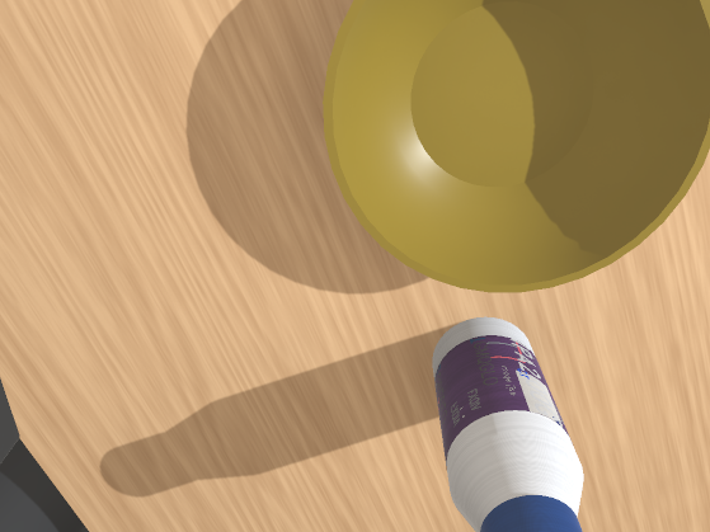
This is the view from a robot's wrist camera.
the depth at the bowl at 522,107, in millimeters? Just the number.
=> 217
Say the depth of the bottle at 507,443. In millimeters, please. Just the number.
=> 190
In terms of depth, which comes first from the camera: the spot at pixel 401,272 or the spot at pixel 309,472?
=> spot at pixel 401,272
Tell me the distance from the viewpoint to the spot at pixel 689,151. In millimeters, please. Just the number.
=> 193
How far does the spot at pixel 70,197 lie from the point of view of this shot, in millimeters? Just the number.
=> 243
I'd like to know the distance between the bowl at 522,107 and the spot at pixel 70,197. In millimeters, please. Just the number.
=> 179
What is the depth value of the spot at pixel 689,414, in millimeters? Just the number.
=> 276
